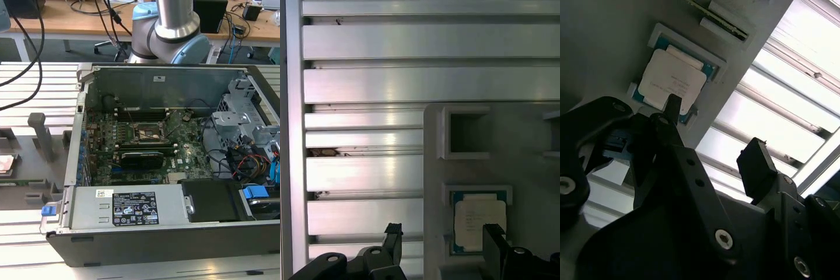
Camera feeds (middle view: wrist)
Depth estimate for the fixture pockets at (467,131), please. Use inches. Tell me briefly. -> Around 8.0 inches.
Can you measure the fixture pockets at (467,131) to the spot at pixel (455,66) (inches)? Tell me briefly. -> Roughly 2.4 inches in a straight line.
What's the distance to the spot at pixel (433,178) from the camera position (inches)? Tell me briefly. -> Looks like 8.0 inches.
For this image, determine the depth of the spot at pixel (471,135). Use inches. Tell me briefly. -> Depth: 8.0 inches.
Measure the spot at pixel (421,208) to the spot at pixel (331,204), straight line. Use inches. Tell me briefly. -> The distance is about 3.2 inches.
